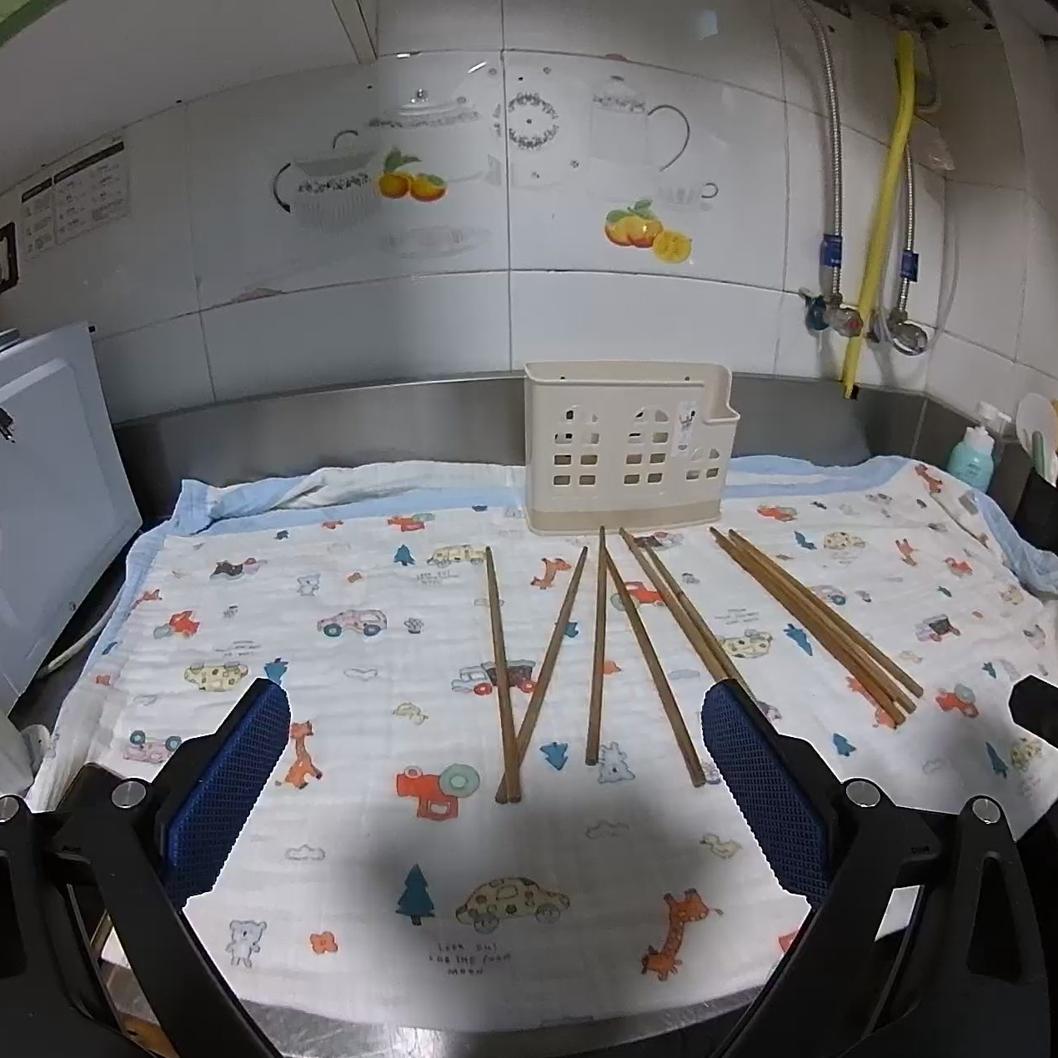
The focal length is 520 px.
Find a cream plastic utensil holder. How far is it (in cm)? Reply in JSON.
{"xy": [626, 447], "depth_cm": 41.9}
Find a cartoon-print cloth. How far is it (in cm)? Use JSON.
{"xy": [324, 651], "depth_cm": 34.1}
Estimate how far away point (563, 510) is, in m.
0.453
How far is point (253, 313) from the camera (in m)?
0.458
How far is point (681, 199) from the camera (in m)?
0.436
